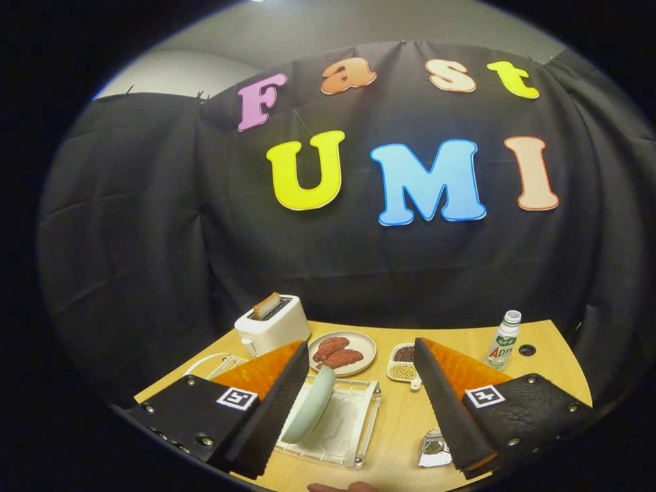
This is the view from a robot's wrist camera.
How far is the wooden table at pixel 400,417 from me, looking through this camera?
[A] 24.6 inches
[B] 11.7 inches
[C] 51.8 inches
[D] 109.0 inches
[B] 11.7 inches
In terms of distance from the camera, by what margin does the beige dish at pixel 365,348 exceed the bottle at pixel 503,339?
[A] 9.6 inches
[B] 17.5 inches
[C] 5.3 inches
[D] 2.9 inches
[A] 9.6 inches
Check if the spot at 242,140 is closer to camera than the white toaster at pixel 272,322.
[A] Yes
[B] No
[B] No
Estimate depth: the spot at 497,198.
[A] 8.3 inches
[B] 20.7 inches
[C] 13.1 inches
[B] 20.7 inches
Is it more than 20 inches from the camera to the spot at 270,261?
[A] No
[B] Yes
[B] Yes
